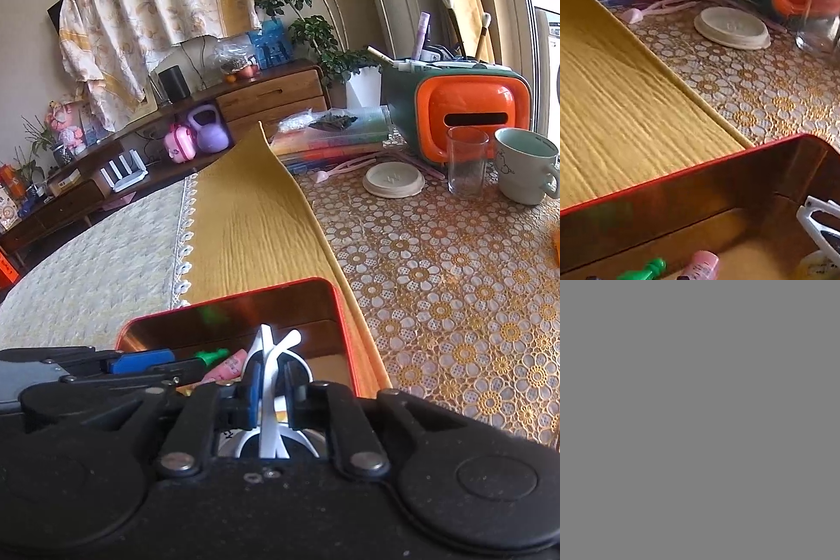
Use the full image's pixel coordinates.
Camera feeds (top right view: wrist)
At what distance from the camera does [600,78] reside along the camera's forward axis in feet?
1.059

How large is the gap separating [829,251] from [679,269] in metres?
0.084

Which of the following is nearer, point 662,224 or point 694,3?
point 662,224

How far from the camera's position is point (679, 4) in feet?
1.492

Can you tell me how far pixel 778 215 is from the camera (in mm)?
240

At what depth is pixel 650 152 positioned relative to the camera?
27.1 cm

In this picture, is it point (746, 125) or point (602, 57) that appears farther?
point (602, 57)

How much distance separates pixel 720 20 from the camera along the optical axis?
0.429 metres

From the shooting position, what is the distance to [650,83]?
1.072 feet

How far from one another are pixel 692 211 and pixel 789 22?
321 millimetres

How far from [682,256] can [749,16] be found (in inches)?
12.70

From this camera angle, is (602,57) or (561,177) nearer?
(561,177)

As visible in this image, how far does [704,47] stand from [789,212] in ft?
0.697

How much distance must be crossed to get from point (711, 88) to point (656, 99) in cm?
5.5

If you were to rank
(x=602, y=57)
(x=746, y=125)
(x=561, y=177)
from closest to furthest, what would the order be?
(x=561, y=177)
(x=746, y=125)
(x=602, y=57)

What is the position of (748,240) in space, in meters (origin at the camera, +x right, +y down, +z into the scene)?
(0.029, 0.058, 0.229)

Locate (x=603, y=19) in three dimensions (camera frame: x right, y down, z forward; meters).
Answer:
(-0.089, -0.119, 0.368)

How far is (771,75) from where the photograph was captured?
15.00 inches

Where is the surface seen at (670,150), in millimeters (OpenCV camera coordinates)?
(-20, 7, 275)

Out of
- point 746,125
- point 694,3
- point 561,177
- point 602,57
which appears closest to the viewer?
point 561,177

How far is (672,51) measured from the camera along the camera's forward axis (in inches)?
14.94

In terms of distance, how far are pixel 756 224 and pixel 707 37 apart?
234 millimetres

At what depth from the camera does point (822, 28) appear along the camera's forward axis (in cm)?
45.0
